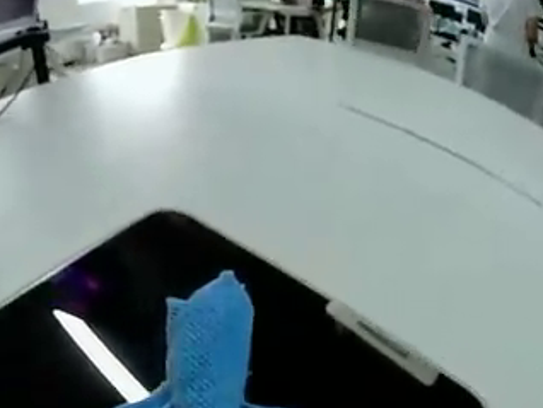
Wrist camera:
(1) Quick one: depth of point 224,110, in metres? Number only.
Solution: 0.416
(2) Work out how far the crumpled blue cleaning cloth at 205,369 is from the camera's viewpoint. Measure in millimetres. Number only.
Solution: 105
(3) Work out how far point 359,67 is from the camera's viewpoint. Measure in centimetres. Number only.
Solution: 76.7
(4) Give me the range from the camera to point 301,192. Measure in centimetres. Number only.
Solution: 27.7
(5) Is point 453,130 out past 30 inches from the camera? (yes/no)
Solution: no
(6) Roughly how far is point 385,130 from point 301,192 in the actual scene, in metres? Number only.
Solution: 0.206
